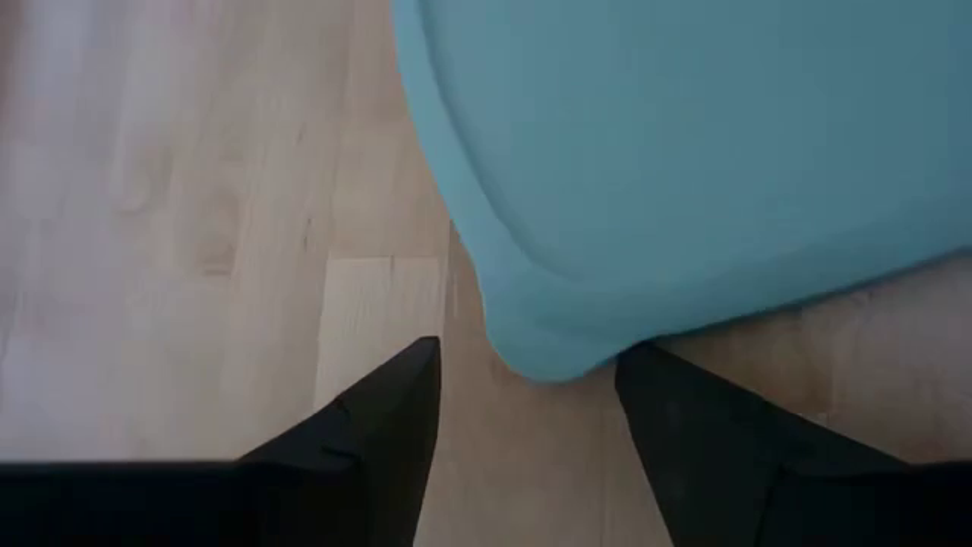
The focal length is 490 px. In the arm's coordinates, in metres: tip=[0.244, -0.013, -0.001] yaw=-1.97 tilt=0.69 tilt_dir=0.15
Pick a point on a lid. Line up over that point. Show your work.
Lid: pixel (555, 342)
Where the gripper would land: (539, 363)
Gap right in the picture ≈ 0.004 m
Gap up in the picture ≈ 0.005 m
Picture right, in the arm's axes = (cos(yaw), sin(yaw)) = (cos(-1.97), sin(-1.97)) = (-0.389, -0.921)
Picture up, in the arm's axes = (-sin(yaw), cos(yaw)) = (0.921, -0.389)
Move = gap right × picture right + gap up × picture up = 0.004 × (-0.389, -0.921) + 0.005 × (0.921, -0.389) = (0.003, -0.006) m
Target = tip + move = (0.244, -0.013) + (0.003, -0.006) = (0.247, -0.019) m
Distance to move = √(0.003² + (-0.006)²) = 0.007 m
Lined up already (within 0.02 m)? 0.007 < 0.02, so yes
